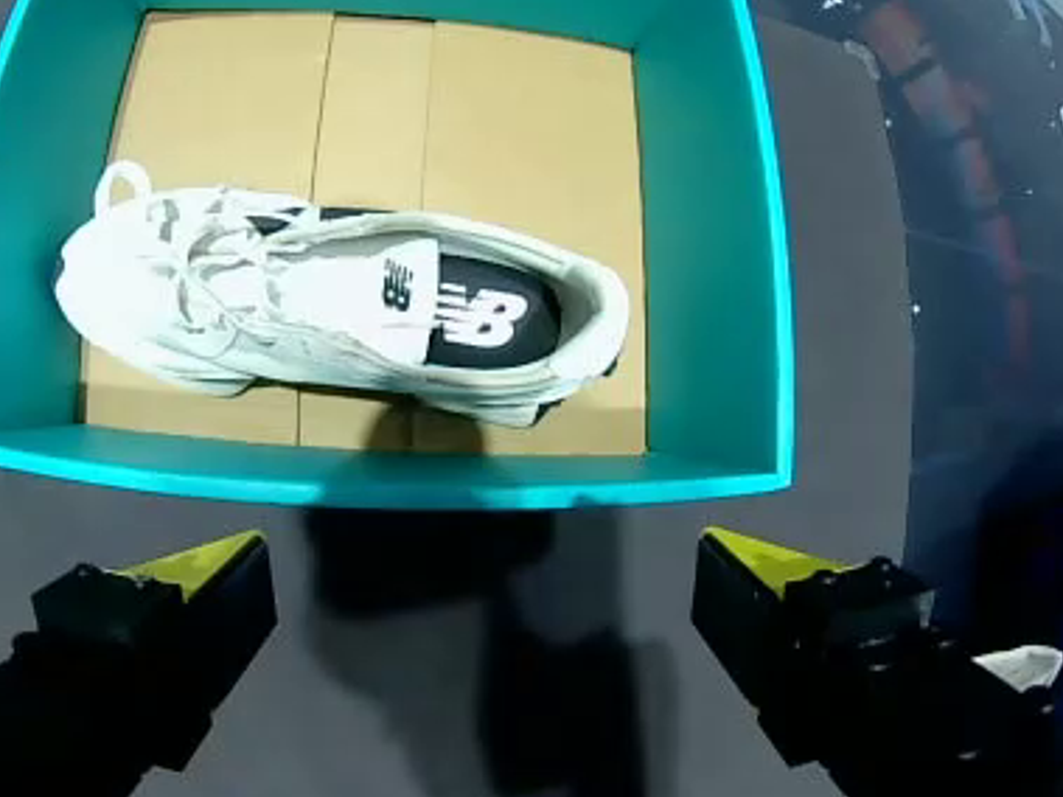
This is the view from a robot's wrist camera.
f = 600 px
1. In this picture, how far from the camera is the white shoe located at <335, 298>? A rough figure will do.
Along the camera's viewing axis, the white shoe located at <335, 298> is 24 centimetres out.
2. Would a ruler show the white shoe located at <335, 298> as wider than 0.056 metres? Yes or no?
yes
